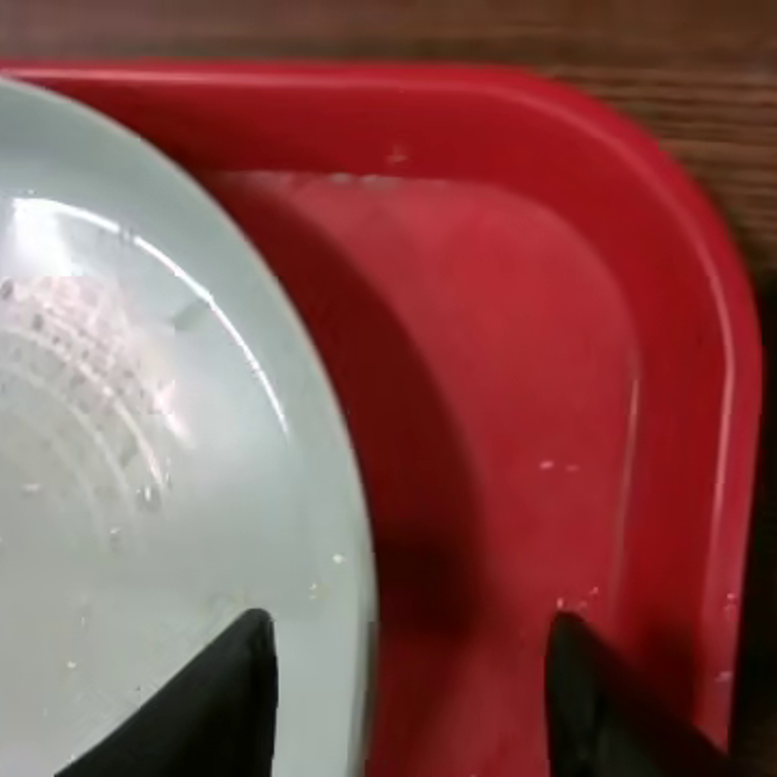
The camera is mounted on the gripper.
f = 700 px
Query: TCP to the plate at column 44, row 478, side/vertical/depth components? No need to be exact.
Result: The fingertips need to go 7 cm left, 0 cm up and 4 cm forward.
Query: gripper has to go right for the red tray at column 491, row 238?
Result: yes
Query: For this image, determine the depth of the red tray at column 491, row 238. No need to be exact.
Result: 12 cm from the camera.
